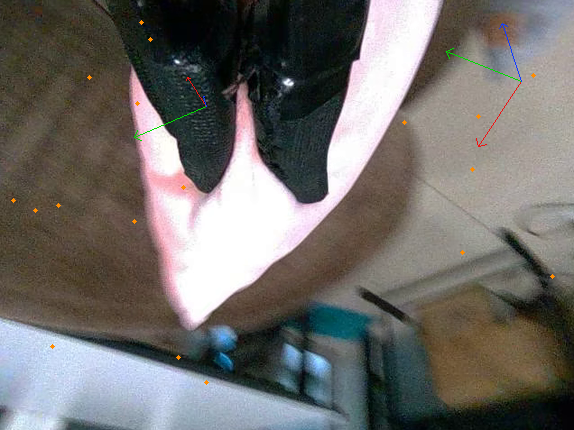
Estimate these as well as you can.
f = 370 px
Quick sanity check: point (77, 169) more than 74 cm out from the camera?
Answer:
no
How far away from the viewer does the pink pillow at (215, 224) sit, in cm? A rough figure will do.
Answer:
9 cm
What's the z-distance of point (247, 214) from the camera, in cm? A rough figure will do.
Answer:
8 cm
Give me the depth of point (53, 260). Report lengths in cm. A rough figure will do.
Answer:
40 cm
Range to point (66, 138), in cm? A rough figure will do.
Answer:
40 cm
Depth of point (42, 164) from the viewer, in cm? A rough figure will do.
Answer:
38 cm
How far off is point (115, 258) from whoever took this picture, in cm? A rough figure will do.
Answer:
42 cm
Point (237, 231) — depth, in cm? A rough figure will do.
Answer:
9 cm
